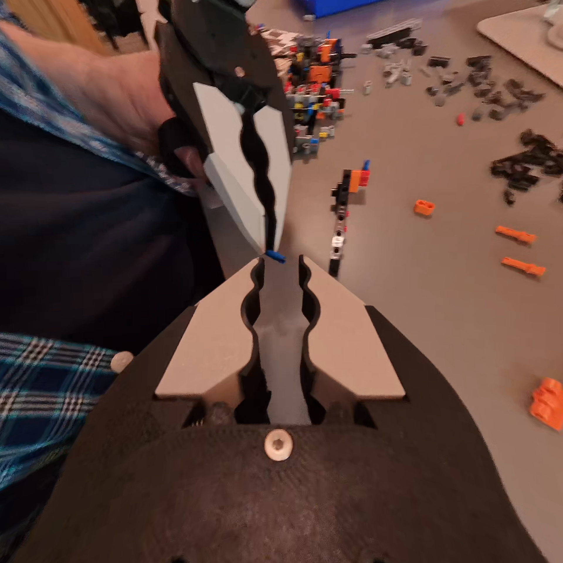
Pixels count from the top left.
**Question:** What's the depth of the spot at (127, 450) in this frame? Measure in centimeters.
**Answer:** Approximately 5.2 centimeters.

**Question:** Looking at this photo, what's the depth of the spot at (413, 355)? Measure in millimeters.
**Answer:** It's about 74 millimeters away.

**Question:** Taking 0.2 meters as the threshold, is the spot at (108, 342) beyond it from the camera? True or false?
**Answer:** false

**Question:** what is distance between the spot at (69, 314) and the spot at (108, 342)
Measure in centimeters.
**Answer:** About 2.6 centimeters apart.

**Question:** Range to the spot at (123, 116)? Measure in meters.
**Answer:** The camera is 0.175 meters from the spot at (123, 116).

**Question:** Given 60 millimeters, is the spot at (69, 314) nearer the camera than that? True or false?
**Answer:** false

